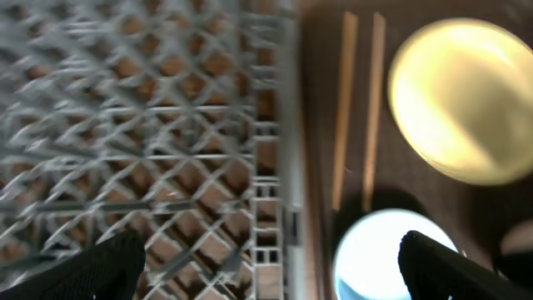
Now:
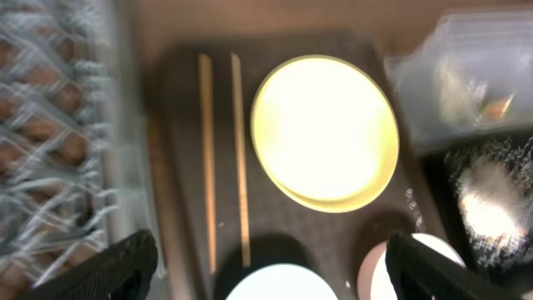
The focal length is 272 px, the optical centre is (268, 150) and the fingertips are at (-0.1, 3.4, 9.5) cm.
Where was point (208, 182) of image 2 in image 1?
[341, 129]
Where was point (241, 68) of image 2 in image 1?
[385, 29]
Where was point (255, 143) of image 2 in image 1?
[391, 103]
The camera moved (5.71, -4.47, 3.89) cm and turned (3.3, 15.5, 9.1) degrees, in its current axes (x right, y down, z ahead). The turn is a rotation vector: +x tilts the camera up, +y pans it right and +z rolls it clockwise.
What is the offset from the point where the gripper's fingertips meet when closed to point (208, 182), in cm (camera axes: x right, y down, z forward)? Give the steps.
In image 1: (341, 129)
Lens distortion: small
With the camera's turn undone = (341, 129) rotated by (-3.3, -15.5, -9.1) degrees = (263, 140)
Shift in x = 263 - 208 = 55 px
Pixels from centre = 263 - 268 = -5 px
Depth = (focal length * move right - pixels from centre * move ahead) / shift = (272 * 5.71 - (-5) * 3.89) / 55 = (1553.12 - (-19.45)) / 55 = 1572.57 / 55 = 28.6 cm
Right of the camera = (x - centre x) * depth / focal length = (208 - 268) * 28.6 / 272 = -6.3 cm
Down from the camera = (y - centre y) * depth / focal length = (182 - 150) * 28.6 / 272 = 3.4 cm
From the fingertips = (right, down, depth) - fingertips = (-6.3, 3.4, 28.6) - (-0.1, 3.4, 9.5) = (-6.2, 0.0, 19.1) cm
Between the fingers? no
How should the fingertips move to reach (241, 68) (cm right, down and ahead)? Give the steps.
In image 1: (385, 29)
Lens distortion: small
With the camera's turn undone = (385, 29) rotated by (-3.3, -15.5, -9.1) degrees = (287, 44)
Shift in x = 287 - 241 = 46 px
Pixels from centre = 287 - 268 = 19 px
Depth = (focal length * move right - pixels from centre * move ahead) / shift = (272 * 5.71 - 19 * 3.89) / 46 = (1553.12 - 73.91) / 46 = 1479.21 / 46 = 32.2 cm
Right of the camera = (x - centre x) * depth / focal length = (241 - 268) * 32.2 / 272 = -3.2 cm
Down from the camera = (y - centre y) * depth / focal length = (68 - 150) * 32.2 / 272 = -9.7 cm
From the fingertips = (right, down, depth) - fingertips = (-3.2, -9.7, 32.2) - (-0.1, 3.4, 9.5) = (-3.1, -13.1, 22.7) cm
Between the fingers? no
